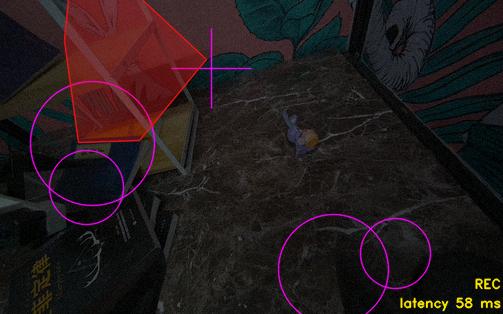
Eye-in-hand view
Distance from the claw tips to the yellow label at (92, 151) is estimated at 42.7 cm.
